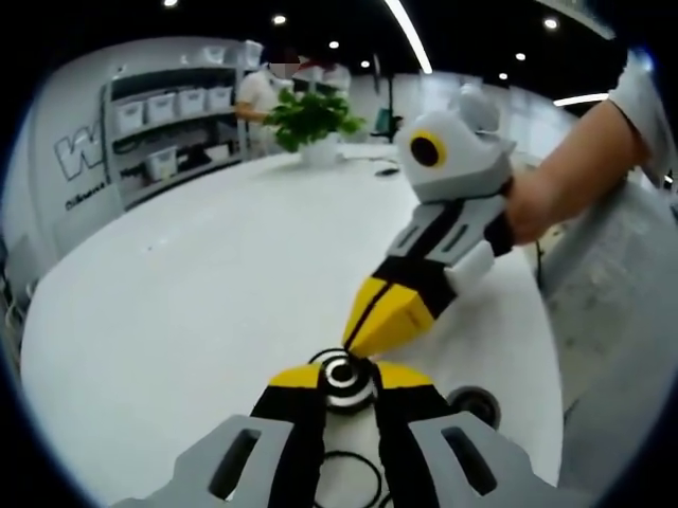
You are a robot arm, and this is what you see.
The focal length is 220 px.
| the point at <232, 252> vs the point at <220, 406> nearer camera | The point at <220, 406>. |
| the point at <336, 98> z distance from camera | 25.5 in. |
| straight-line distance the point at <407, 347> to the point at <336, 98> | 31.8 in. |
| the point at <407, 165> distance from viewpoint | 6.1 in. |
